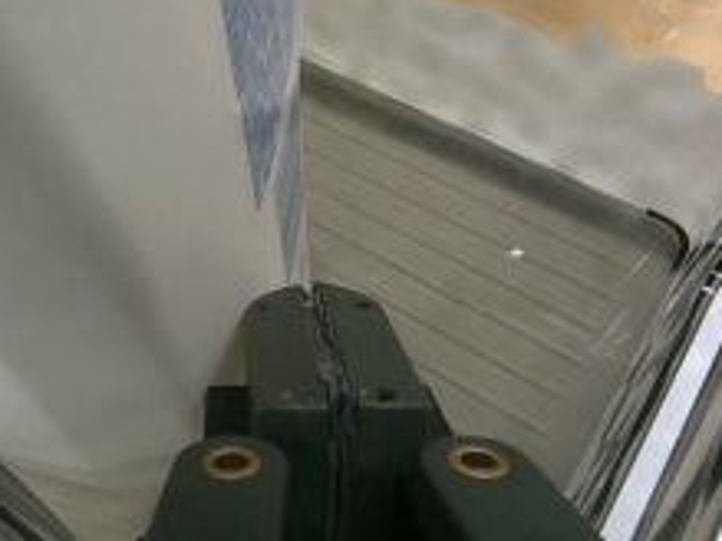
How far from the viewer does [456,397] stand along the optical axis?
0.561ft

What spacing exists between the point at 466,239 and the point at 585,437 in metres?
0.06

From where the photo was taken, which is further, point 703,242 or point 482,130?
point 482,130

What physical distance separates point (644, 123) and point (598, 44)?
23mm

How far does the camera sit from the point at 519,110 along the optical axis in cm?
19.8

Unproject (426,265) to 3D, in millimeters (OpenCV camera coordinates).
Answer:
(16, -1, 189)

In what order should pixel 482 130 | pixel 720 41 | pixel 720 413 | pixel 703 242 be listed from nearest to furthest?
pixel 720 413
pixel 720 41
pixel 703 242
pixel 482 130

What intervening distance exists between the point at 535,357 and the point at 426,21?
3.50 inches

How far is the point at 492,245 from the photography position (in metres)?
0.19

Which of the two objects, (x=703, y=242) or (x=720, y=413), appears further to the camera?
(x=703, y=242)

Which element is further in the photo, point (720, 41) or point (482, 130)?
point (482, 130)

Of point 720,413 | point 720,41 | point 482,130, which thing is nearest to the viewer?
point 720,413

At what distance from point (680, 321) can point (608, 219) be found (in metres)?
0.05

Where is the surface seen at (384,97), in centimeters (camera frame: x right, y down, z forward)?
(0.6, -5.1, 21.7)

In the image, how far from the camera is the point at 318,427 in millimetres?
79

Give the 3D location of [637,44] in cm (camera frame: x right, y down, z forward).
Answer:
(5.9, -4.9, 16.9)

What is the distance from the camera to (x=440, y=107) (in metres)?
0.21

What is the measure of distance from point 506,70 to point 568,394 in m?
0.08

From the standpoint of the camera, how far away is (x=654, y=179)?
0.627ft

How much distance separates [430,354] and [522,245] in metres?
0.04

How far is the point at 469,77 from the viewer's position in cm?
19.8

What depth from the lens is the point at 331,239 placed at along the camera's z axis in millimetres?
192

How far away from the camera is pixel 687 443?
0.10 m
